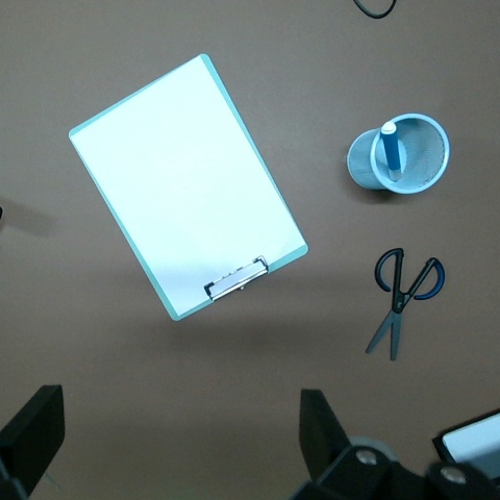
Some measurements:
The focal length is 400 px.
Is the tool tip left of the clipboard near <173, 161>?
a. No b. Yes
a
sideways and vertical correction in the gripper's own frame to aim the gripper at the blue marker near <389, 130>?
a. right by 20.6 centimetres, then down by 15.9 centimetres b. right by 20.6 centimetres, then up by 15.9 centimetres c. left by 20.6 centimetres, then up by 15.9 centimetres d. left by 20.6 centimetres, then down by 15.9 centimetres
b
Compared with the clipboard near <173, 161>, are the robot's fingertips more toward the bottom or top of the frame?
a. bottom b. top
a
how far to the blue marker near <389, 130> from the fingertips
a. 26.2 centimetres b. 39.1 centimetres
b
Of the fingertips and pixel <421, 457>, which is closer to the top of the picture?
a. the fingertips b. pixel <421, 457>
a
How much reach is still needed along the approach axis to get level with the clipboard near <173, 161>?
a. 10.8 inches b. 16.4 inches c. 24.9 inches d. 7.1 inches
b
